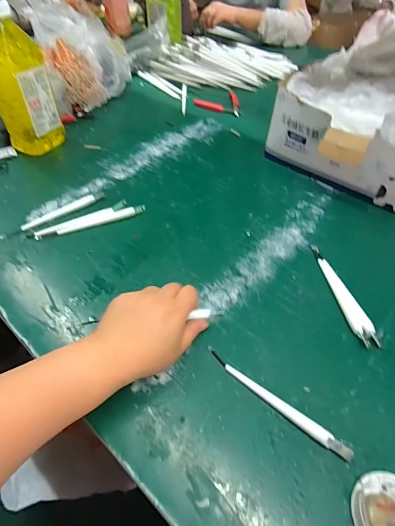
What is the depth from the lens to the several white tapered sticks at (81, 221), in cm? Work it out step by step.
Opposite edges: (33, 235), (144, 205)
Actual size parallel to the image plane: about 16.9 cm
Size in the image = sqrt((144 - 33)^2 + (235 - 205)^2) = 115 px
Focal length: about 340 px
Depth = focal length * actual size / size in the image = 340 * 16.9 / 115 = 50.0 cm
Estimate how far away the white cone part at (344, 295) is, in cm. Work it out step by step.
Opposite edges: (310, 245), (379, 348)
Actual size parallel to the image plane: about 15.3 cm
Size in the image = sqrt((379 - 310)^2 + (348 - 245)^2) = 124 px
Depth = focal length * actual size / size in the image = 340 * 15.3 / 124 = 42.0 cm
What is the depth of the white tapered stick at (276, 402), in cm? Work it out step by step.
Opposite edges: (213, 355), (353, 456)
Actual size parallel to the image plane: about 16.5 cm
Size in the image = sqrt((353 - 213)^2 + (456 - 355)^2) = 173 px
Depth = focal length * actual size / size in the image = 340 * 16.5 / 173 = 32.4 cm
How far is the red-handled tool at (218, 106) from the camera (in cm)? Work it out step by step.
Opposite edges: (193, 101), (239, 111)
Actual size parallel to the image plane: about 11.2 cm
Size in the image = sqrt((239 - 193)^2 + (111 - 101)^2) = 47 px
Depth = focal length * actual size / size in the image = 340 * 11.2 / 47 = 81.0 cm
